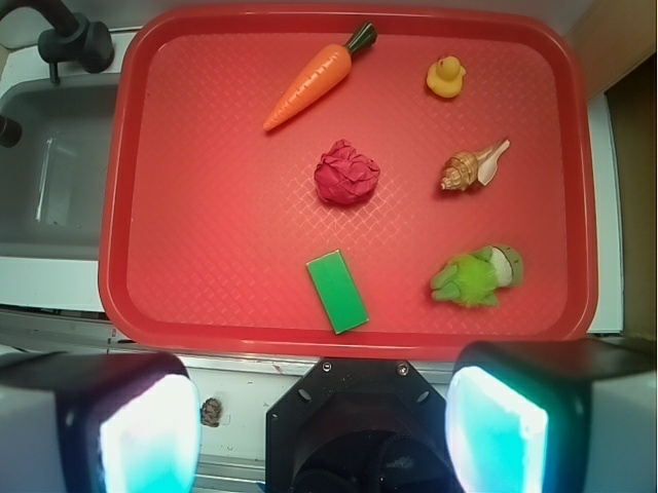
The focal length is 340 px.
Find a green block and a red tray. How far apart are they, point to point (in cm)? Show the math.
Green block: pixel (337, 292), depth ≈ 28.3 cm
Red tray: pixel (206, 257), depth ≈ 30.6 cm
Gap in the image plane ≈ 12.0 cm
Depth gap = 30.6 − 28.3 = 2.3 cm
Straight-line distance = √(gap in the image plane² + depth gap²) = √(12.0² + 2.3²) = 12.2 cm
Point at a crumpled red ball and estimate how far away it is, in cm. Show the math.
Location: (346, 173)
Edges: (326, 203), (361, 154)
Apparent size = √((361 − 326)² + (203 − 154)²) = 60 px
Actual size ≈ 5.1 cm
Distance = focal length × actual size / apparent size = 340 × 5.1 / 60 = 28.9 cm
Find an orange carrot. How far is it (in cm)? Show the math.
Location: (312, 80)
Edges: (265, 130), (371, 24)
Apparent size = √((371 − 265)² + (130 − 24)²) = 150 px
Actual size ≈ 14.0 cm
Distance = focal length × actual size / apparent size = 340 × 14.0 / 150 = 31.7 cm
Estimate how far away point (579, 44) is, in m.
0.29
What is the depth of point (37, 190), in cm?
33.9
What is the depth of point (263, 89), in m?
0.32
